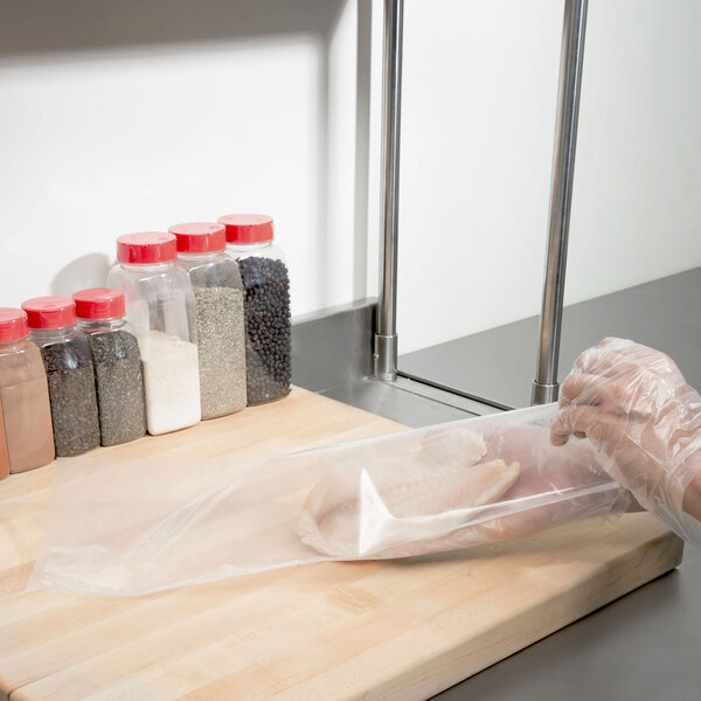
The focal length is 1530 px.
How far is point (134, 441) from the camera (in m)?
1.634
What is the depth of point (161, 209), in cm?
172.0
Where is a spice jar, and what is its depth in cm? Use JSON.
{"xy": [161, 327], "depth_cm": 164.4}
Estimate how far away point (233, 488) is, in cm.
146.2
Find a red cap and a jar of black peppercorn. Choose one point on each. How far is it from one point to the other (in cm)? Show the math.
Red cap: pixel (146, 248), depth ~ 159.4 cm
Jar of black peppercorn: pixel (263, 305), depth ~ 170.7 cm
Offset across the image ~ 12.9 cm
Depth offset = 170.7 - 159.4 = 11.3 cm
Total distance = sqrt(offset across the image**2 + depth offset**2) = sqrt(12.9**2 + 11.3**2) = 17.1 cm
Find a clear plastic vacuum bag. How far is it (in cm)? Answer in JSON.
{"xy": [314, 502], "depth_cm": 140.4}
